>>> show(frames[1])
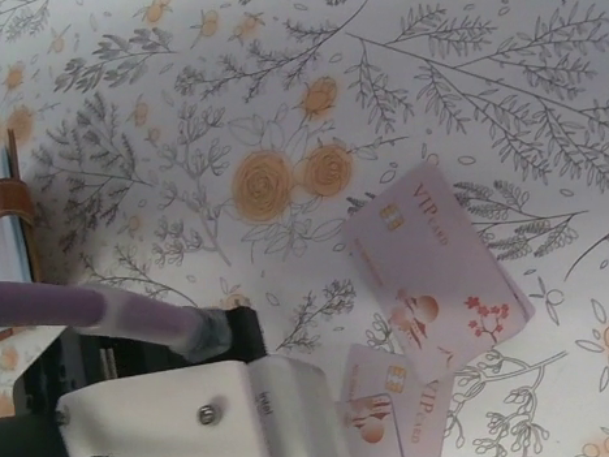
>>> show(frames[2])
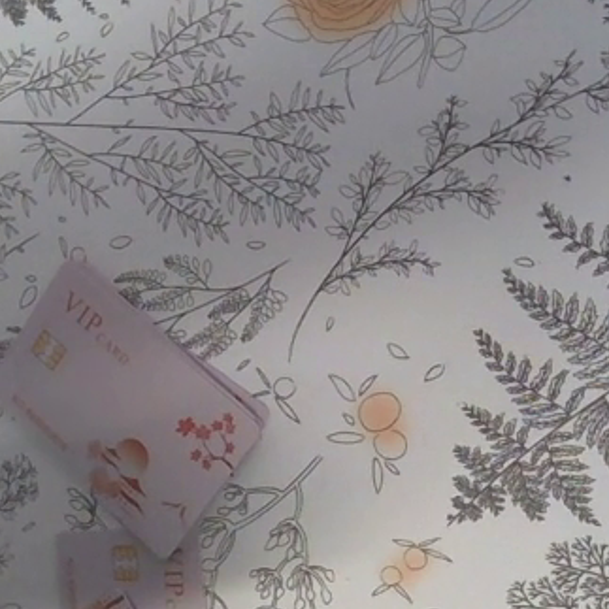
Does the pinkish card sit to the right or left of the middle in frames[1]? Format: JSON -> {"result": "right"}
